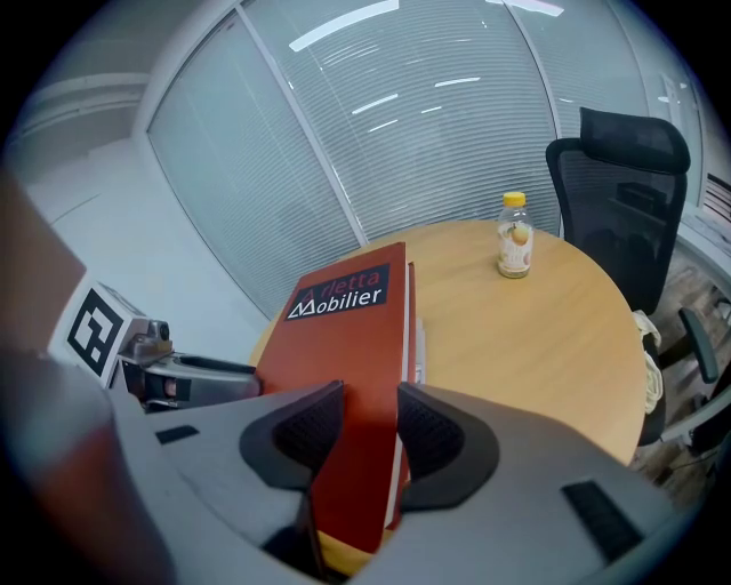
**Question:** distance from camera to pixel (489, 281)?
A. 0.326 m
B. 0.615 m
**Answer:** A. 0.326 m

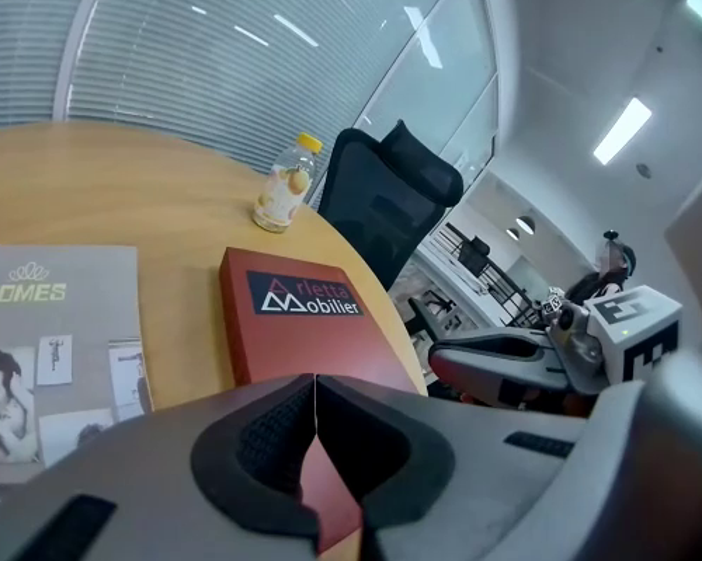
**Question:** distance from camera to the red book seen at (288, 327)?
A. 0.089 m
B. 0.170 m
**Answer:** B. 0.170 m

